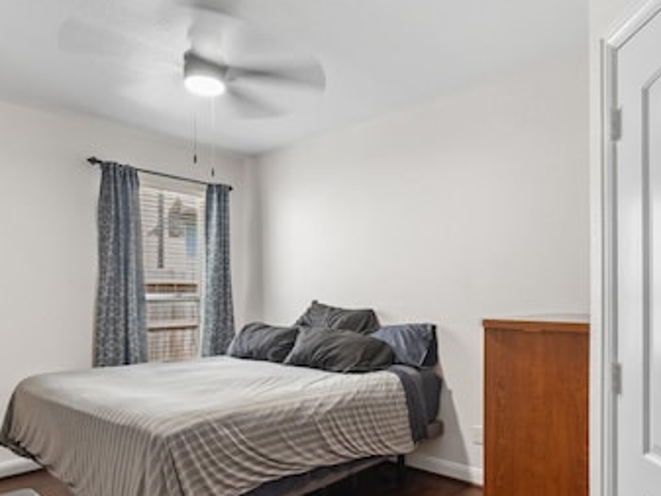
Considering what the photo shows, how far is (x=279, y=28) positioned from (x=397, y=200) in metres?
1.58

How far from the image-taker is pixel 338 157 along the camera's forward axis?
4.46 metres

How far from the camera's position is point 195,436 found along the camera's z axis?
2.09 metres

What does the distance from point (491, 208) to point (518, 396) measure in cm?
183

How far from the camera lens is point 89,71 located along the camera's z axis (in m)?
3.47

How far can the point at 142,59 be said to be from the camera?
317cm

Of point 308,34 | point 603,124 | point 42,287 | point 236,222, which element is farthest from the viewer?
point 236,222

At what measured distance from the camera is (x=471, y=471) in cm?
313

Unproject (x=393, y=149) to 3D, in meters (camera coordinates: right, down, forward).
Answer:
(0.53, -0.75, 3.96)

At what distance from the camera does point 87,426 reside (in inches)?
96.4

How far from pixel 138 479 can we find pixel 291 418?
690mm

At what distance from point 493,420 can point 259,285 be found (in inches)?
146

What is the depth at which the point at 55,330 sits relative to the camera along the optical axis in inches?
162

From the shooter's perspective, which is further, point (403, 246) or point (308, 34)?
point (403, 246)

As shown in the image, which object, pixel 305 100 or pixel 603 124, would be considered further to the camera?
pixel 305 100

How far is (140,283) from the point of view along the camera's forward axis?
4.41 m

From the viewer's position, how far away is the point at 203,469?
206cm

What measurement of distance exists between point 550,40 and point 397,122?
4.60ft

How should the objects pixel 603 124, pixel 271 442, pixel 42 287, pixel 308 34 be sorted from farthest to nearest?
pixel 42 287
pixel 308 34
pixel 271 442
pixel 603 124

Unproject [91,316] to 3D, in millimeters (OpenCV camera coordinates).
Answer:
(-1855, 578, 4283)

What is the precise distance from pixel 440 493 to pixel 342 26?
2.80 m

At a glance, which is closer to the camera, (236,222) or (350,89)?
(350,89)

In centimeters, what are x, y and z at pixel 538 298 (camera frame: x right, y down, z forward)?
(131, 32, 294)
